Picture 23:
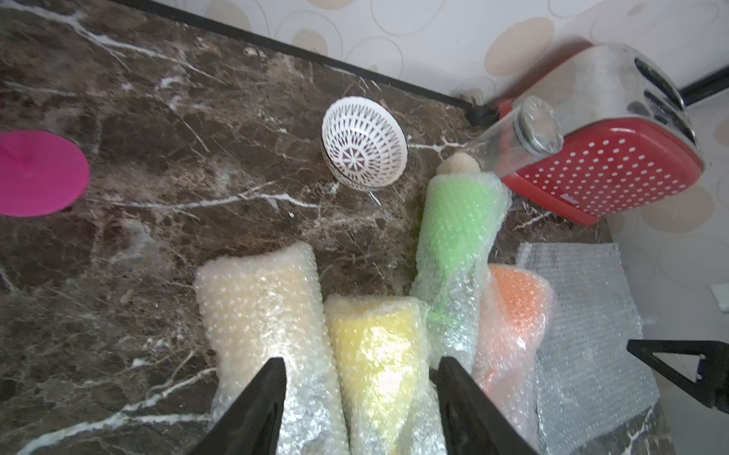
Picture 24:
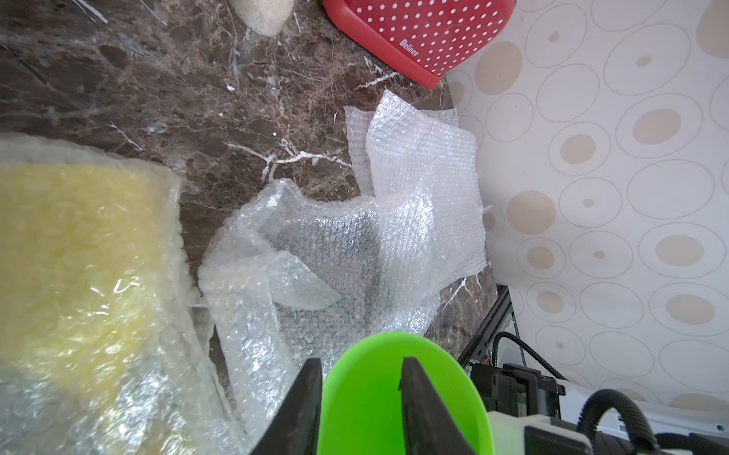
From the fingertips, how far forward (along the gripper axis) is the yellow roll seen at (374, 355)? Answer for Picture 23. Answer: approx. 3.3 inches
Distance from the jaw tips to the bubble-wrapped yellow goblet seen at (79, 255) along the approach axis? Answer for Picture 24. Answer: approx. 1.4 inches
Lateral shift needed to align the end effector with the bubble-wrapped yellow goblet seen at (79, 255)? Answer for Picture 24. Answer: left by 5.1 inches
